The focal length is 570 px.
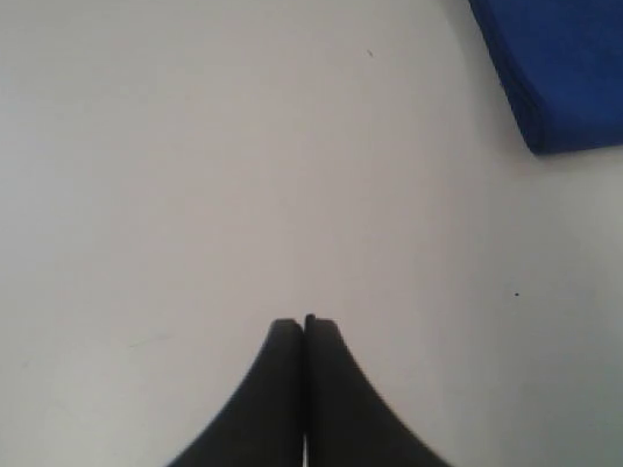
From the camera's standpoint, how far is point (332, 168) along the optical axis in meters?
0.359

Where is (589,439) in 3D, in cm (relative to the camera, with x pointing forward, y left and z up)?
(29.3, -13.6, -10.1)

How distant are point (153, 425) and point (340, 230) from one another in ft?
0.482

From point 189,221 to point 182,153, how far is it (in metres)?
0.050

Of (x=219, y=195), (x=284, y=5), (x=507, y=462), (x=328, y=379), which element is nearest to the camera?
(x=328, y=379)

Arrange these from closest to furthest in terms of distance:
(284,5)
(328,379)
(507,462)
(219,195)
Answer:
1. (328,379)
2. (507,462)
3. (219,195)
4. (284,5)

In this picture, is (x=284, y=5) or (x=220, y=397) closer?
(x=220, y=397)

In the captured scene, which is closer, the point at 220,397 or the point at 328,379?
the point at 328,379

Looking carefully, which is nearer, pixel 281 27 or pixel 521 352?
pixel 521 352

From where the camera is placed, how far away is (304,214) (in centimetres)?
34.6

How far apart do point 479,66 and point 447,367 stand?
20.7 centimetres

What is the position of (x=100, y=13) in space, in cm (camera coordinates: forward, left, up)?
(41.1, 15.4, 16.1)

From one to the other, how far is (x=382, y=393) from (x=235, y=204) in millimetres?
138

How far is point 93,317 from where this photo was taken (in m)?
0.319

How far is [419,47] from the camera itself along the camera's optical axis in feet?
1.313

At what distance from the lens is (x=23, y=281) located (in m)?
0.328

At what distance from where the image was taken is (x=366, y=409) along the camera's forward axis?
0.083 m

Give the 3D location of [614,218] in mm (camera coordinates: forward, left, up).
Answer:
(344, -177, 9)

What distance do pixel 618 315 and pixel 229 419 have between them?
0.299 metres

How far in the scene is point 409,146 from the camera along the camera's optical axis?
14.42 inches

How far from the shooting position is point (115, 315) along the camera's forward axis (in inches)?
12.59

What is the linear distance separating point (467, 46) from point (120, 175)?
0.252 meters

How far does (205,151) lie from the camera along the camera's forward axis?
36.4 cm
